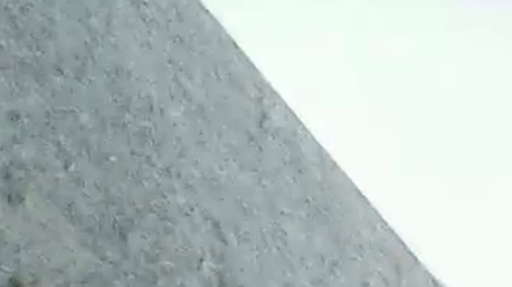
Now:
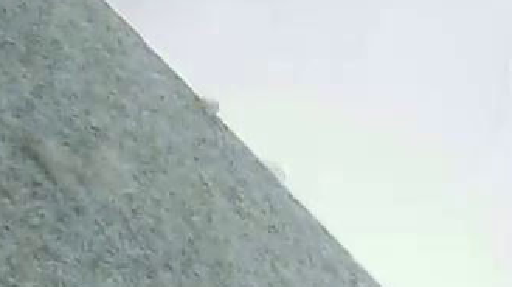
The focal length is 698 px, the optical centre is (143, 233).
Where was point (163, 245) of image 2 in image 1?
[55, 48]
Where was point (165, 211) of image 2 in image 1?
[58, 11]
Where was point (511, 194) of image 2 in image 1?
[422, 8]
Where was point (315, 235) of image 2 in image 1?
[224, 48]
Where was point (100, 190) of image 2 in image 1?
out of view
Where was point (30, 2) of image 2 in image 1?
out of view
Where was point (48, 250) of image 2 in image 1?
out of view
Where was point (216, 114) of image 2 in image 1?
out of view
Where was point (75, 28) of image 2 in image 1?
out of view
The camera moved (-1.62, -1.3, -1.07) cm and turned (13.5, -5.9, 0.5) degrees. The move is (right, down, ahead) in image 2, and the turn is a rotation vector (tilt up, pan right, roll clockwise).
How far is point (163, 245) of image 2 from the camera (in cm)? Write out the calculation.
Same point in image 1: (55, 48)
Lens distortion: small
Without the rotation = (55, 48) rotated by (-13.5, 5.9, -0.5) degrees = (129, 218)
Parallax in x = 129 - 163 = -34 px
Pixels from centre = 129 - 143 = -14 px
Depth = (focal length · move right - pixels from centre · move ahead) / parallax = (698 · (-1.62) - (-14) · (-1.07)) / (-34) = (-1130.76 - 14.98) / (-34) = -1145.74 / (-34) = 33.7 cm
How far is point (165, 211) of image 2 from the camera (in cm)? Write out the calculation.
Same point in image 1: (58, 11)
Lens distortion: small
Without the rotation = (58, 11) rotated by (-13.5, 5.9, -0.5) degrees = (132, 184)
Parallax in x = 132 - 165 = -33 px
Pixels from centre = 132 - 143 = -11 px
Depth = (focal length · move right - pixels from centre · move ahead) / parallax = (698 · (-1.62) - (-11) · (-1.07)) / (-33) = (-1130.76 - 11.77) / (-33) = -1142.53 / (-33) = 34.6 cm
